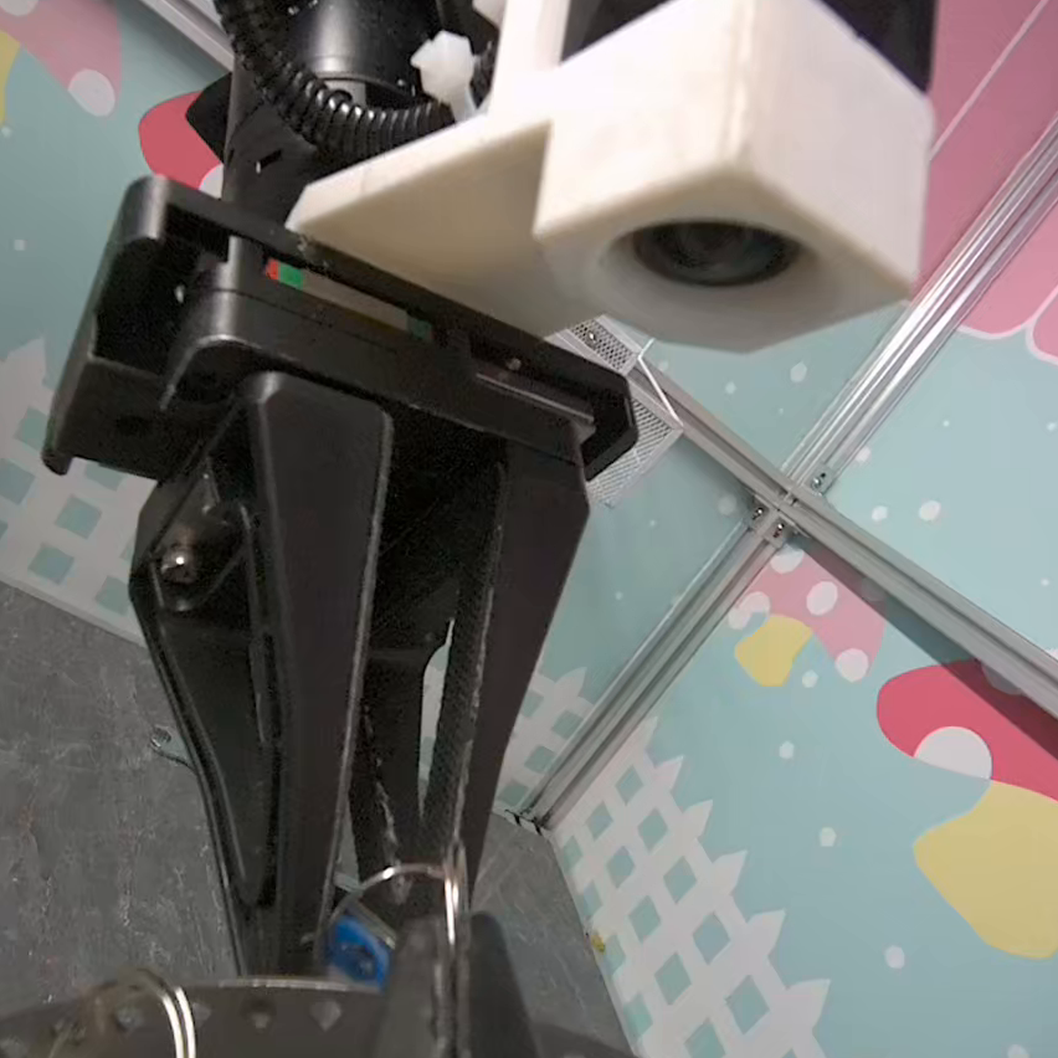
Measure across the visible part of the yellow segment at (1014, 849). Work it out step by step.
Actual size ≈ 9.6 cm
Opposite edges: (970, 926), (1045, 797)
Apparent size = sqrt((1045 - 970)^2 + (926 - 797)^2) = 149 px
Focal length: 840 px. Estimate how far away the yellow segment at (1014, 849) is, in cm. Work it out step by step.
Distance = focal length * actual size / apparent size = 840 * 9.6 / 149 = 54.1 cm
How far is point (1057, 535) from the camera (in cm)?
64.2
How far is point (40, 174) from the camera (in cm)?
63.0
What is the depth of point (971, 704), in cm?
63.2
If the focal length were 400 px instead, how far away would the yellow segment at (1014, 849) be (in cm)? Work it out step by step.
Distance = focal length * actual size / apparent size = 400 * 9.6 / 149 = 25.8 cm
